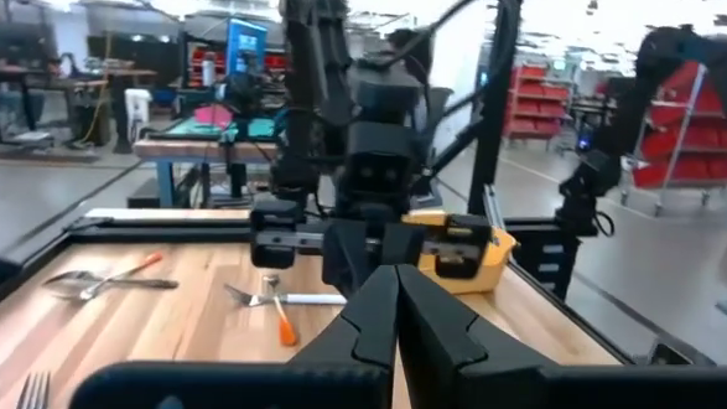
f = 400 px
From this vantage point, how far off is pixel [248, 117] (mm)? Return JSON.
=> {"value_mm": 1902}
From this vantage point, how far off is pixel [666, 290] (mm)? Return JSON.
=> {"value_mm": 2510}
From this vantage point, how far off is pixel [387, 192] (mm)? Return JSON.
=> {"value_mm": 315}
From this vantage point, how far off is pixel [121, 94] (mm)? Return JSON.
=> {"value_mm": 4724}
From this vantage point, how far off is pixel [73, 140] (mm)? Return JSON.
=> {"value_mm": 4883}
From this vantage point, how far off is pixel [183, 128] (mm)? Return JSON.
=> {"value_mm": 1924}
